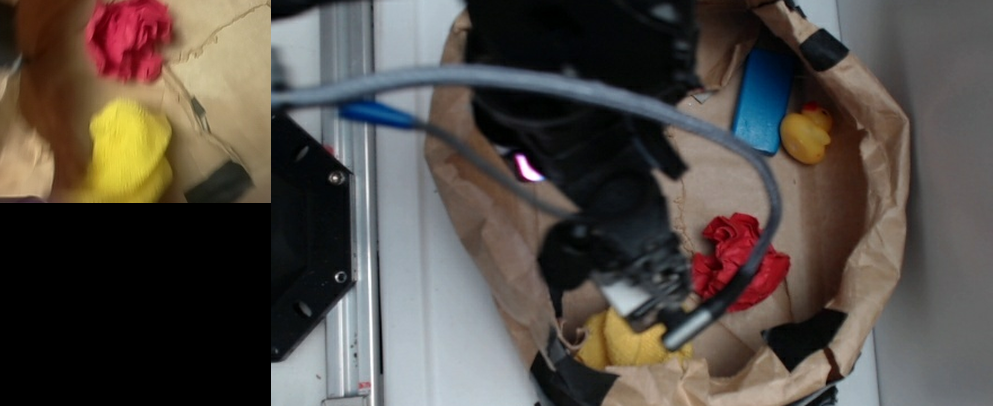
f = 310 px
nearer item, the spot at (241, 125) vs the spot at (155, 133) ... spot at (155, 133)
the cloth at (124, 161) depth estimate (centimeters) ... 17.3
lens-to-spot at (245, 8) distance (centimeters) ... 20.1
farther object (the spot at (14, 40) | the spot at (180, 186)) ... spot at (180, 186)
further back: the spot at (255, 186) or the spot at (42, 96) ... spot at (42, 96)
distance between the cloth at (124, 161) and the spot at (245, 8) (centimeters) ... 12.7
